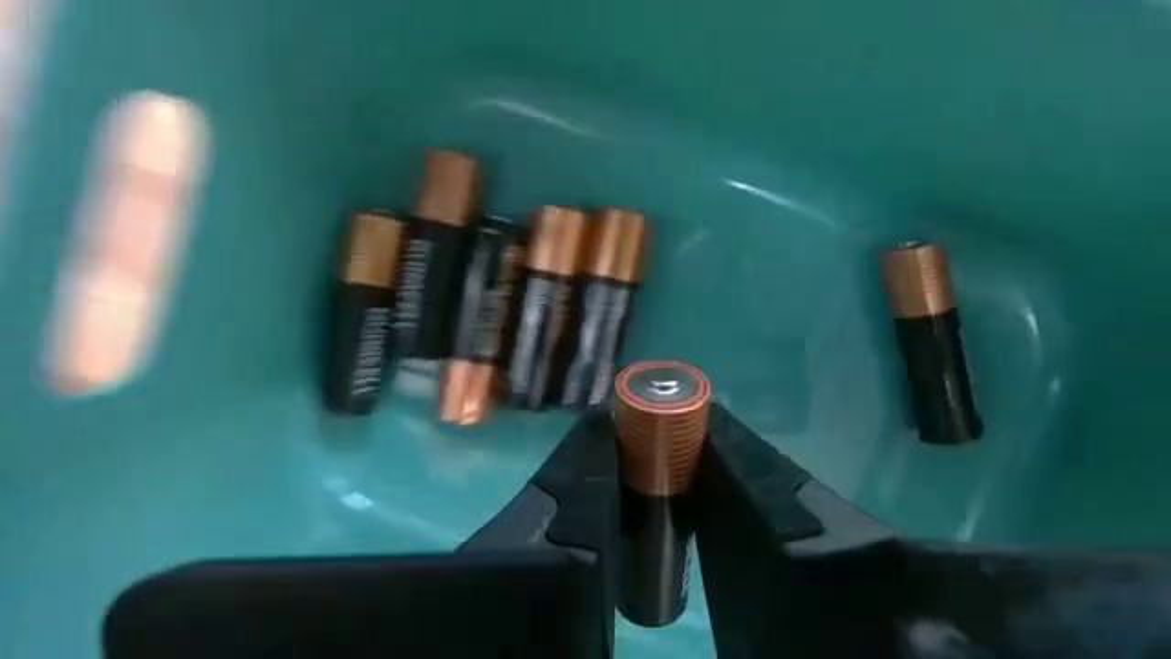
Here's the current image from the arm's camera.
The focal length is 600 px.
**If the black-and-copper cylindrical battery at column 948, row 421 stays put and the Duracell battery at column 363, row 295 is nudged so they touch, which way is the Duracell battery at column 363, row 295 nudged, left or right, as the camera sees it?
1. left
2. right**
2.

**To bring the Duracell battery at column 363, row 295 into the middle of the view after focusing on the black-and-copper cylindrical battery at column 948, row 421, should I tell the operator to pan left or right?
1. left
2. right**
1.

